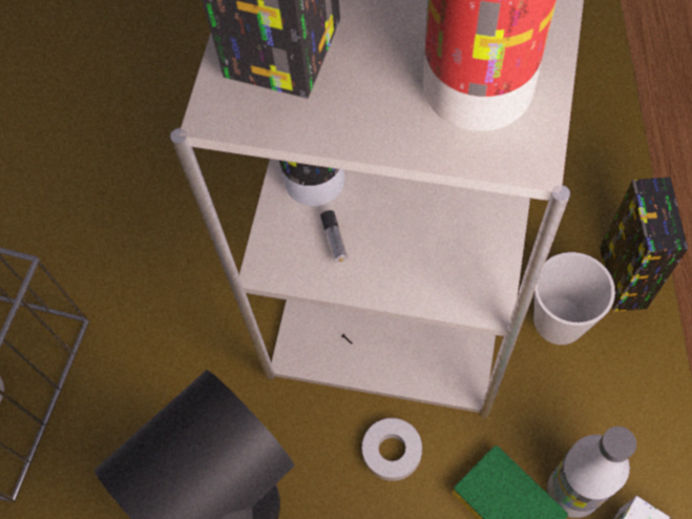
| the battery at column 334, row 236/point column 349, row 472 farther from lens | point column 349, row 472 |
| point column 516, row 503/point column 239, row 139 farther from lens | point column 516, row 503 |
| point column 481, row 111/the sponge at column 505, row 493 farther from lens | the sponge at column 505, row 493 |
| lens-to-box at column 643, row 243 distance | 100.4cm |
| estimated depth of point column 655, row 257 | 100.4cm |
